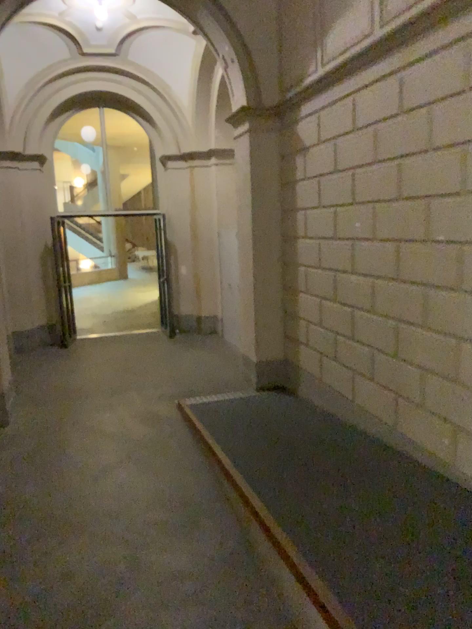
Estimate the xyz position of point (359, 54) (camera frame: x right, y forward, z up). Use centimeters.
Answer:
(91, 392, 192)

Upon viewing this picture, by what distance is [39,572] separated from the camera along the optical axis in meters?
2.99

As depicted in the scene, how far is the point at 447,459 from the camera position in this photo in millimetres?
3330

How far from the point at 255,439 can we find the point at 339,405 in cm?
97

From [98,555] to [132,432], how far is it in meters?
1.82

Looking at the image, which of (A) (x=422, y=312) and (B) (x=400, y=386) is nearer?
(A) (x=422, y=312)

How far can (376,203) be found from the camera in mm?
3896

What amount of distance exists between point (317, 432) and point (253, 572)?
1655mm

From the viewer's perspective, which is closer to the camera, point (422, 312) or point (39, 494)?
point (422, 312)

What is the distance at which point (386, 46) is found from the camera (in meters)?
3.60

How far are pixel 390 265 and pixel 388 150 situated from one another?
80 cm

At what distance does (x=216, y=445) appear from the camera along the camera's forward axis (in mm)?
4043

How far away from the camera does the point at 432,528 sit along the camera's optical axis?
272cm

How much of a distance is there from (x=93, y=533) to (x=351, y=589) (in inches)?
70.5

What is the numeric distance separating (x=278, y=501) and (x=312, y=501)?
0.20 meters

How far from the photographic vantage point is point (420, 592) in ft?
7.25

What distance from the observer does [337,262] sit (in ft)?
15.3

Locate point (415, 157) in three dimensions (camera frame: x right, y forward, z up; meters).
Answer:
(1.15, 3.38, 1.00)

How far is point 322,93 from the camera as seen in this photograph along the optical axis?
456 centimetres

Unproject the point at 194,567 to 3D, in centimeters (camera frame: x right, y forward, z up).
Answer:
(-24, 298, -144)
